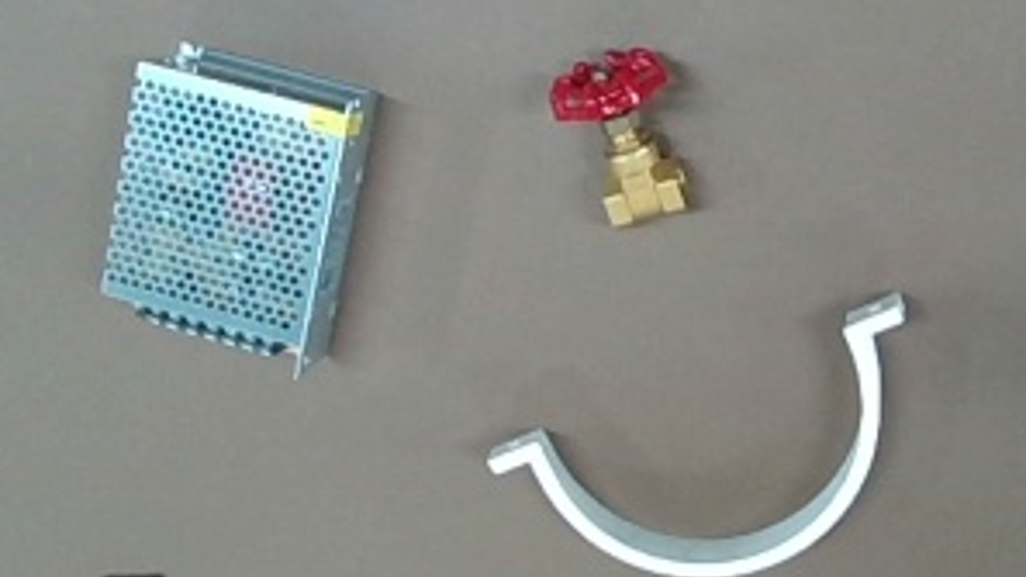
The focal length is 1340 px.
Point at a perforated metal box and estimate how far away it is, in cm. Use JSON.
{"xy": [243, 150], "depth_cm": 59.1}
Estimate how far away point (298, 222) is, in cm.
59.2
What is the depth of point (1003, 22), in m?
0.572
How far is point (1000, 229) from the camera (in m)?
0.584
